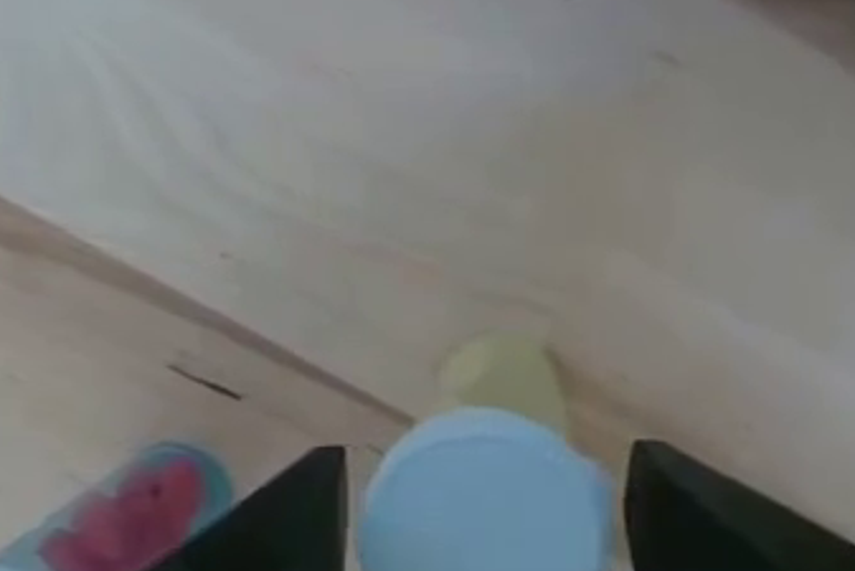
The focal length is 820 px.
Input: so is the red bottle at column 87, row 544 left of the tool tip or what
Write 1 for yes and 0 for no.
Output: 1
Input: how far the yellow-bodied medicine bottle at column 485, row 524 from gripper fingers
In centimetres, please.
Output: around 2.6 centimetres
